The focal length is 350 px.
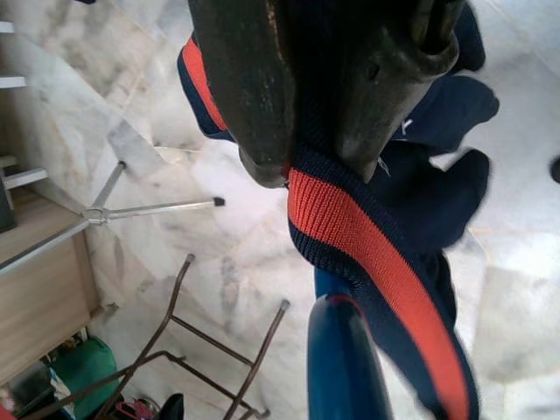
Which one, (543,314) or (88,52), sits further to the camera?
(88,52)

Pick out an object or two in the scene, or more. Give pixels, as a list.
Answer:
- blue hanger (342,368)

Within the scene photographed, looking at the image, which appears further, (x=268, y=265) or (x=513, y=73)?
(x=268, y=265)

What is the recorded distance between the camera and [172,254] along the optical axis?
1344mm

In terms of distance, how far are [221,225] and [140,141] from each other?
0.409 meters

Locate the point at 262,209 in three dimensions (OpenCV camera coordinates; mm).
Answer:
(-55, -22, 1058)

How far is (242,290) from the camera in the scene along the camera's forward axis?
4.063 feet

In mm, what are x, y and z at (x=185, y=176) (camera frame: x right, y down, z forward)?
(-316, -135, 1155)

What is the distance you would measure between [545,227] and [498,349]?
14.08 inches

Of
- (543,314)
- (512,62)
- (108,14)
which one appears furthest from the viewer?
(108,14)

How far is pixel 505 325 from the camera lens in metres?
0.857

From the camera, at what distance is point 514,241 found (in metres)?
0.771

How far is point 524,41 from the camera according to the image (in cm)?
63.5

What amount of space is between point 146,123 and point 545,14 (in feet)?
3.477

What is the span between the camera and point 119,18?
1033mm

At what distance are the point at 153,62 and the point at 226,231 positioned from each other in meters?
0.565

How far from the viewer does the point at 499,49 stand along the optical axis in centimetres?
65.5

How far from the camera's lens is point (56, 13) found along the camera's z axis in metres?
1.141
